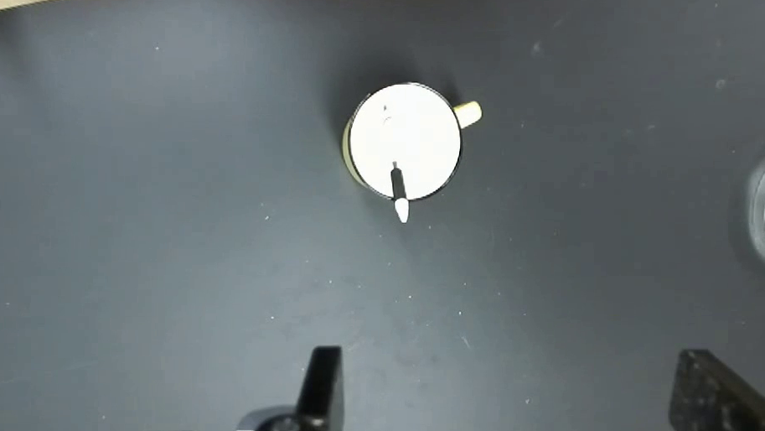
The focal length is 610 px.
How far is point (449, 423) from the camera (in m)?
0.656
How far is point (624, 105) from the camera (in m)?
0.628
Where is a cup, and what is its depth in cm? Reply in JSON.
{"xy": [421, 132], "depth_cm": 50.3}
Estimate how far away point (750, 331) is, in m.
0.714
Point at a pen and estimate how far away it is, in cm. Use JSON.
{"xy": [398, 186], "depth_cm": 50.0}
